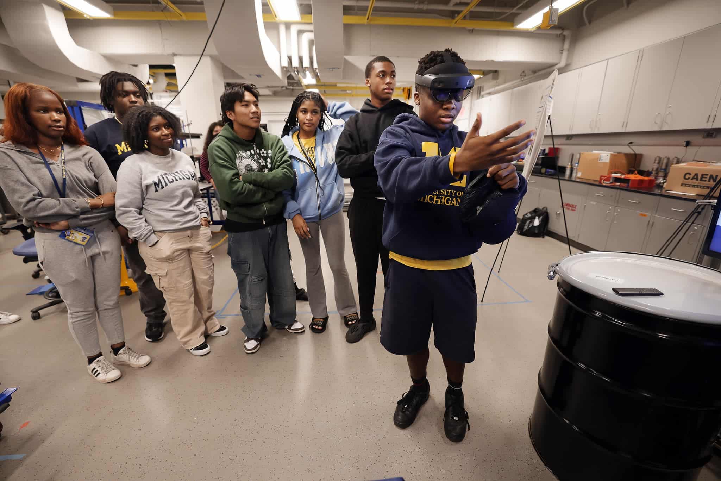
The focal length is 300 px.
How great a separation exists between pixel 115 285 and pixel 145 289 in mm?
473

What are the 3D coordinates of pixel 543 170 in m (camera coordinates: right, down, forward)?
(3.02, -1.16, 4.95)

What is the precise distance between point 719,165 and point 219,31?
563 centimetres

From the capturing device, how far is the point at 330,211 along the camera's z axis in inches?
78.2

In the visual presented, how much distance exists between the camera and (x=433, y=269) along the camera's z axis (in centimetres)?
116

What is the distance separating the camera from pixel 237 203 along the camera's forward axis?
1743 mm

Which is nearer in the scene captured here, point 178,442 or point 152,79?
point 178,442

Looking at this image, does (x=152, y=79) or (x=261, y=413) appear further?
(x=152, y=79)

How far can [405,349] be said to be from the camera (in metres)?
1.27

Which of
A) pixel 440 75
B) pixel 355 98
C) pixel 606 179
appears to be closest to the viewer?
pixel 440 75

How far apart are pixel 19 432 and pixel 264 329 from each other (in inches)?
47.8

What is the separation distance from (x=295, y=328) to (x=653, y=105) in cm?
472

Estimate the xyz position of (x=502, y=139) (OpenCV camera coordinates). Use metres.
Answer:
(0.34, -0.24, 0.71)

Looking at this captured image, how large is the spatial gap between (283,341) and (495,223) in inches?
65.4

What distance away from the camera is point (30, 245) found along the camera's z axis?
2494 millimetres

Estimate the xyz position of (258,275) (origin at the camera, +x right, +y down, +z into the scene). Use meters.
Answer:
(-0.64, 0.22, 1.89)

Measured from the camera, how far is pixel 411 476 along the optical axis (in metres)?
1.23

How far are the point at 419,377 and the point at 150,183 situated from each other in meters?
1.76

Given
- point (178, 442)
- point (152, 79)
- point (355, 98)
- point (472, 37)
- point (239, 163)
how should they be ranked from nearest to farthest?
1. point (178, 442)
2. point (239, 163)
3. point (472, 37)
4. point (152, 79)
5. point (355, 98)

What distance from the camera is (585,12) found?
470 cm

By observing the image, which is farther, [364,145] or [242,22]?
[242,22]

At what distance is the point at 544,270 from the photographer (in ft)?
10.8

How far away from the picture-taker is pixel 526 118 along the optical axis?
551cm
